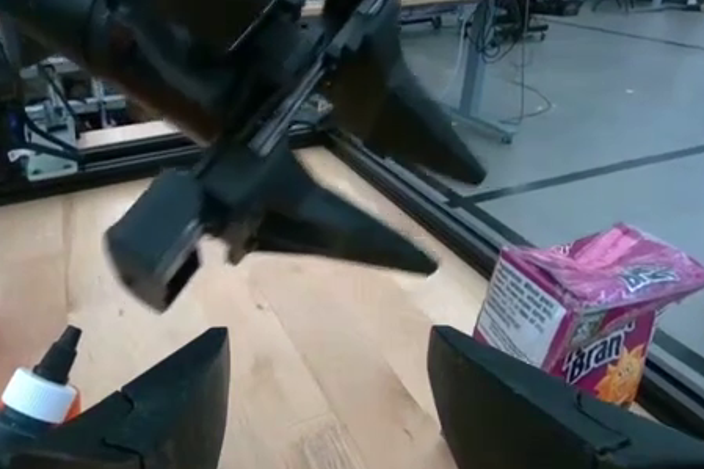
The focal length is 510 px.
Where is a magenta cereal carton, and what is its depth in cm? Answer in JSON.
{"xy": [577, 298], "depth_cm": 17.5}
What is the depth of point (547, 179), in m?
2.331
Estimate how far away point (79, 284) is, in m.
0.403
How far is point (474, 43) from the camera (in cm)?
268.2
